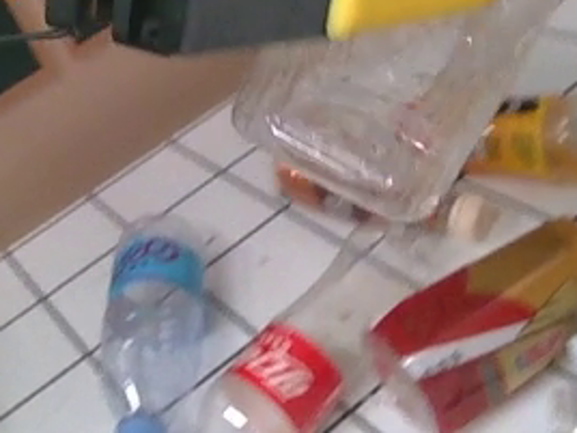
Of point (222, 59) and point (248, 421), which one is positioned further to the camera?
point (222, 59)

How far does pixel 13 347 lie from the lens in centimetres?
68.8

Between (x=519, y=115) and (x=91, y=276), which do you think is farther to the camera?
(x=91, y=276)

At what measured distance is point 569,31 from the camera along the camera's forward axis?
792mm

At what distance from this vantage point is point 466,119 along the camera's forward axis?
19.7cm

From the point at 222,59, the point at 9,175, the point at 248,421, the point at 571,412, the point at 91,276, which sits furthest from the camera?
the point at 222,59

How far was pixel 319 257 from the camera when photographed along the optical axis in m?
0.660

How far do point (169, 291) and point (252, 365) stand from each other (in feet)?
0.359

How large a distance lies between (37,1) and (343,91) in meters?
0.698

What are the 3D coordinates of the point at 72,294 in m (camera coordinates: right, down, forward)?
(-0.186, 0.067, 0.721)

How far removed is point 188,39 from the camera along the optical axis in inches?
7.35

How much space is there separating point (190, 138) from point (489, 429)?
17.98 inches

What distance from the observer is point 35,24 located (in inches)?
32.49

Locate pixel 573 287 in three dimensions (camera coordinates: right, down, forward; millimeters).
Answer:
(154, 38, 495)

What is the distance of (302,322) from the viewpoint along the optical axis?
0.611 meters

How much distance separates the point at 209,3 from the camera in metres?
0.181

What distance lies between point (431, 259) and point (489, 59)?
0.440 m

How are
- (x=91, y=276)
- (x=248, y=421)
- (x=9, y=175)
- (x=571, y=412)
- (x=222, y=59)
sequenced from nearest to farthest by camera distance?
1. (x=571, y=412)
2. (x=248, y=421)
3. (x=91, y=276)
4. (x=9, y=175)
5. (x=222, y=59)

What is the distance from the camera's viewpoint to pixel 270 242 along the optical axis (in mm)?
692

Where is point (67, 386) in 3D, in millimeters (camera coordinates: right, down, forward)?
(-166, 128, 634)

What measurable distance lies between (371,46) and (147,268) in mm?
430

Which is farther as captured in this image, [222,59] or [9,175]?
[222,59]

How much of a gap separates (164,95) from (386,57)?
2.504ft
